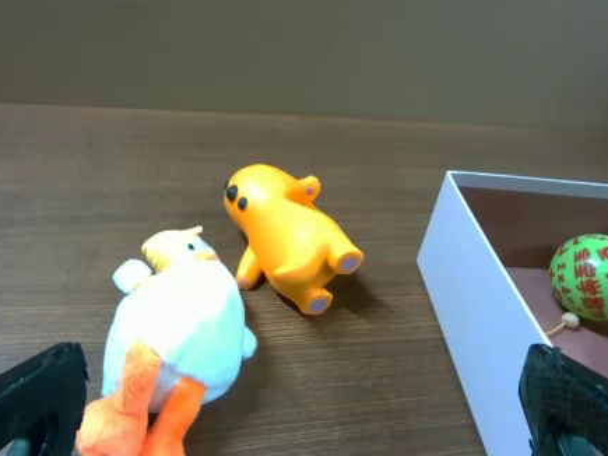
> How far do I shift left or right to line up with the green ball?
a) 210 mm to the left
b) 210 mm to the right
b) 210 mm to the right
> How far away along the pointing direction is the orange toy seen at (299, 251) from the gripper fingertips?
a) 403 mm
b) 191 mm
b) 191 mm
> In the approach direction, what's the distance between the fingertips and the green ball?
a) 308 mm
b) 198 mm
b) 198 mm
